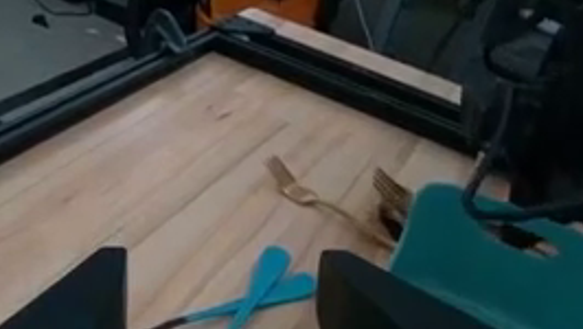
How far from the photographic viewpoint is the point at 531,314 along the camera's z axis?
1.677ft

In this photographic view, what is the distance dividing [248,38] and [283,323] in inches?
17.97

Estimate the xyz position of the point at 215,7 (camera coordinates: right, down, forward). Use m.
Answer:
(-0.310, -0.624, 2.822)

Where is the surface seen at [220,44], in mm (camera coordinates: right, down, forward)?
(-84, -136, 811)

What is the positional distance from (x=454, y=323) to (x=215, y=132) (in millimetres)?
577

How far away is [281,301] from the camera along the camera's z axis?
1.565 feet

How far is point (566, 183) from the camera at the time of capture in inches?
19.37

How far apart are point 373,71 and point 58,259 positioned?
500mm

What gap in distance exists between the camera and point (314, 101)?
2.516ft

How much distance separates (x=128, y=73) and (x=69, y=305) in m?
0.624

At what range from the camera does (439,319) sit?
0.084 meters

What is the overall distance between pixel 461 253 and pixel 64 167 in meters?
0.297

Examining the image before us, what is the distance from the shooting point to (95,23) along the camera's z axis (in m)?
2.979

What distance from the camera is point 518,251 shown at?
0.503 m

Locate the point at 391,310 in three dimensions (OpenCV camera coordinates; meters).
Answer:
(0.011, 0.017, 0.085)

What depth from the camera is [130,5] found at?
3.017 metres

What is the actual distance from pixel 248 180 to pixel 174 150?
0.070 metres

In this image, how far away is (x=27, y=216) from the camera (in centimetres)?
47.3
